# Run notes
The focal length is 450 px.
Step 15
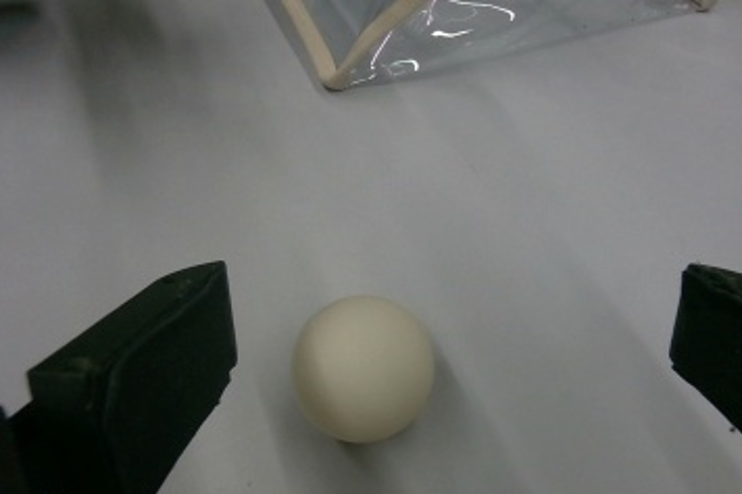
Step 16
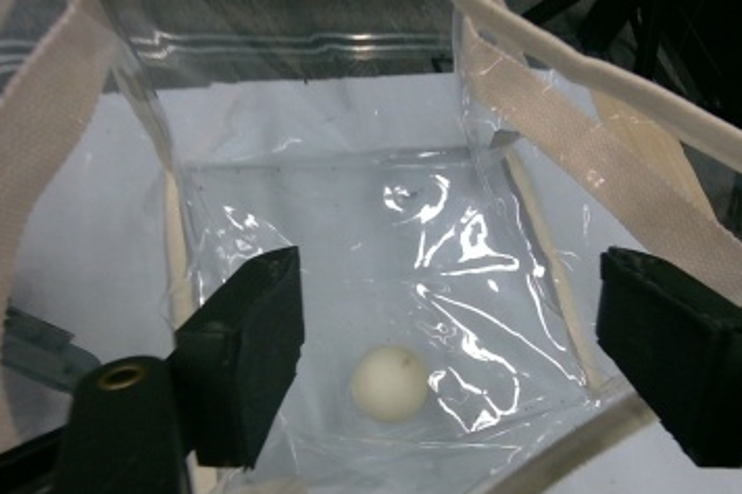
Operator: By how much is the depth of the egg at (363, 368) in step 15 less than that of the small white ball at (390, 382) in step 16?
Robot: 15.7 cm
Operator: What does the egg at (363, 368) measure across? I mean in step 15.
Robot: ~3.8 cm
